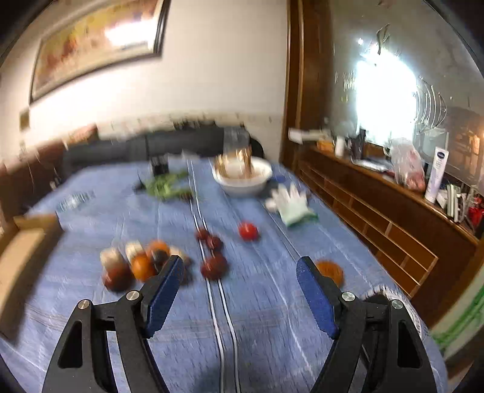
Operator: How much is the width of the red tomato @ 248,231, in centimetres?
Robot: It measures about 3.3 centimetres.
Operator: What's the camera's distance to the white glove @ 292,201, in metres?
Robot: Close to 0.403 metres.
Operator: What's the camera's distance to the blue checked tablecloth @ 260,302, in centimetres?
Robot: 20.3 centimetres or so.
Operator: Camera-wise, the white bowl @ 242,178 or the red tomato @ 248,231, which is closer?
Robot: I'd say the red tomato.
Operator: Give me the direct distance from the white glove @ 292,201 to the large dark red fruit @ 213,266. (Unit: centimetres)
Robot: About 24.6 centimetres, straight-line.
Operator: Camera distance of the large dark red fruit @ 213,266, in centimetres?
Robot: Estimated at 23.1 centimetres.
